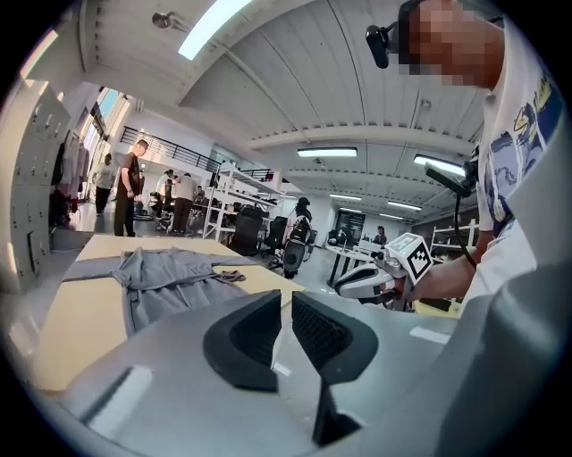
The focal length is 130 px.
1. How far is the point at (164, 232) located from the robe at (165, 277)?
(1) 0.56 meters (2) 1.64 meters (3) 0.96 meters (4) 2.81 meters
(4)
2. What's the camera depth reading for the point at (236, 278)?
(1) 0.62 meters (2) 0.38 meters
(1)
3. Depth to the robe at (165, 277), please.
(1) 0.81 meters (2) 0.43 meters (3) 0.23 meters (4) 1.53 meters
(2)
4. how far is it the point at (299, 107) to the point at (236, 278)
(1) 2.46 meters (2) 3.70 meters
(1)
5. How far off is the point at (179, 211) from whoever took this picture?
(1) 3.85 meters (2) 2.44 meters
(2)
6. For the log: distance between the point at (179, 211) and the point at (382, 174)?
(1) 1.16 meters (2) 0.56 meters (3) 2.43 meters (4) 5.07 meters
(4)
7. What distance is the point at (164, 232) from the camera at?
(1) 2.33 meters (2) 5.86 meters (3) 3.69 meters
(1)
